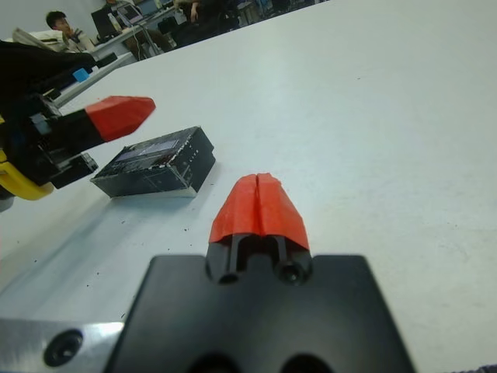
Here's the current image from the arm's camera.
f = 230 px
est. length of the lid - 0.120 meters
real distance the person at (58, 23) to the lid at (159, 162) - 2.537 meters
